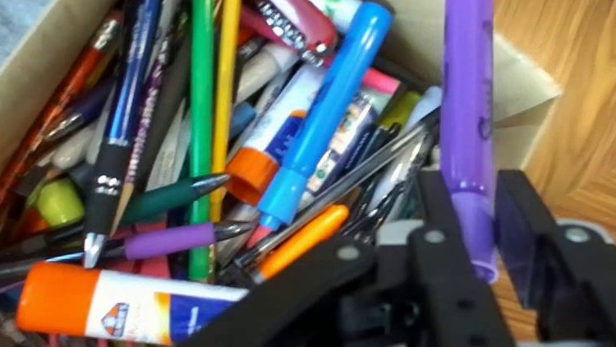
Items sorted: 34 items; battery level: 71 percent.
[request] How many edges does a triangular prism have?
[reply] A triangular prism has nine edges.
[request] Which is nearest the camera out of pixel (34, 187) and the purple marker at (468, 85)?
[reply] purple marker at (468, 85)
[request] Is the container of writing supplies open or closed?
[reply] The container is open, with its contents exposed.
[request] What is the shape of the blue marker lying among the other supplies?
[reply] The blue marker is a long, slender cylinder.
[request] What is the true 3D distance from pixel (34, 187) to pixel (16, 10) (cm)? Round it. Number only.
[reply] 60
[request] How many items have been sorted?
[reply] 34 items.
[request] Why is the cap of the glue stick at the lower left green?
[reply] The cap of that glue stick is not green; it is orange.
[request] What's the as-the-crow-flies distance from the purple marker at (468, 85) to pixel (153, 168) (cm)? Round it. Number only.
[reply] 16
